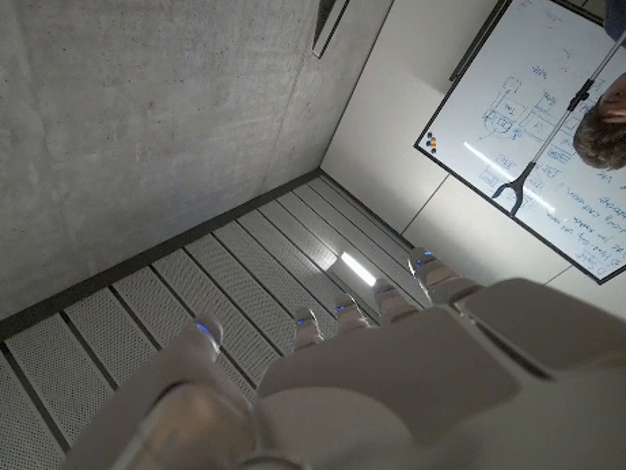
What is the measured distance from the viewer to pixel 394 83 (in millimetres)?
2160

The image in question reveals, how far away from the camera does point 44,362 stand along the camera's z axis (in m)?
1.068

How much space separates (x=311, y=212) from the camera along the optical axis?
227.1cm

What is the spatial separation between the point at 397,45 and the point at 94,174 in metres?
1.929

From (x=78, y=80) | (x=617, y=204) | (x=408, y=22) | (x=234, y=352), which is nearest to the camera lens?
(x=78, y=80)

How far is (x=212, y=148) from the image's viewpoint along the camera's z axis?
1.463 m

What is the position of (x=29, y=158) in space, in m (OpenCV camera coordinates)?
(-0.833, -0.206, 0.832)

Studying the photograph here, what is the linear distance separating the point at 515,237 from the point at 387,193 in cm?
87.2

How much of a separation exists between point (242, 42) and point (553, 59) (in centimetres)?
138.4

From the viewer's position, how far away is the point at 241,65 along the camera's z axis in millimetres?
1306

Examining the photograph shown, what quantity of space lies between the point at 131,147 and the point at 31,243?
46.1 centimetres

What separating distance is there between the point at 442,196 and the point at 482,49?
833 millimetres

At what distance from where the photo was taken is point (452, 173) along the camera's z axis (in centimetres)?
189.5

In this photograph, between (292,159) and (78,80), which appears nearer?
(78,80)

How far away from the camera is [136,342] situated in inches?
48.71

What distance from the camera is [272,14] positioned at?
4.208ft

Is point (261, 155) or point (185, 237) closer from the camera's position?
point (185, 237)

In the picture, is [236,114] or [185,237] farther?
[185,237]

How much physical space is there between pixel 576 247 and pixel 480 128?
0.748 m

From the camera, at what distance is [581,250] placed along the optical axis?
164.7 cm

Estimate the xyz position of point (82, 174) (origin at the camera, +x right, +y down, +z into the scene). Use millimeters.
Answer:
(-799, -191, 993)

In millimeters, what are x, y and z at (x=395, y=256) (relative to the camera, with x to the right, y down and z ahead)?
(610, 150, 2302)

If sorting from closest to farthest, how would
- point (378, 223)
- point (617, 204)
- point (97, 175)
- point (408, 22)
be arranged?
point (97, 175)
point (617, 204)
point (408, 22)
point (378, 223)
